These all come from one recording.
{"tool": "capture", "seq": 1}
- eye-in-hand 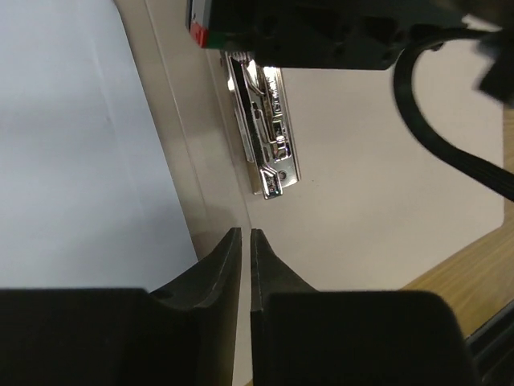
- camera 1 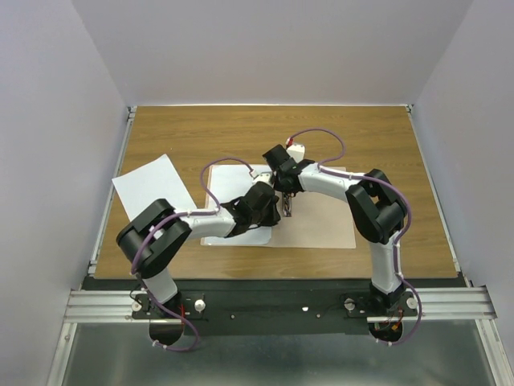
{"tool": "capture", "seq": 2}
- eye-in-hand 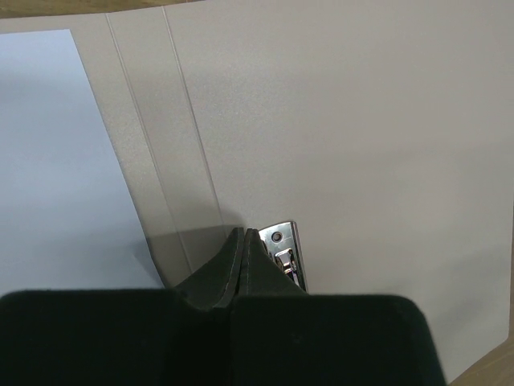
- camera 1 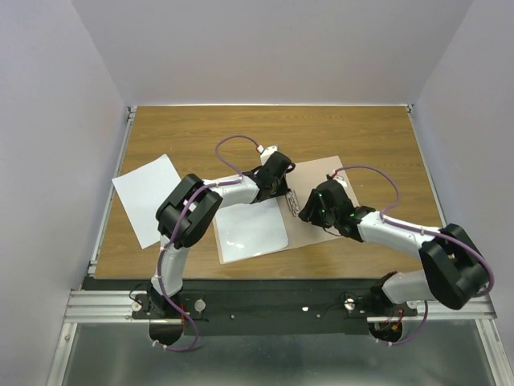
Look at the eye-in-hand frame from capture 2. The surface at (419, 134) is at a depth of 18.9 centimeters.
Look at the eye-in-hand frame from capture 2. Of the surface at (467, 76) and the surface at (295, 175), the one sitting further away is the surface at (467, 76).
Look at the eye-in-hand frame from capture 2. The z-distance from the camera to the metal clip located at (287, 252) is 16.5 centimeters.
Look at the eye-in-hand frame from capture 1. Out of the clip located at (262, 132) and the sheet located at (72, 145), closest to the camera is the sheet.
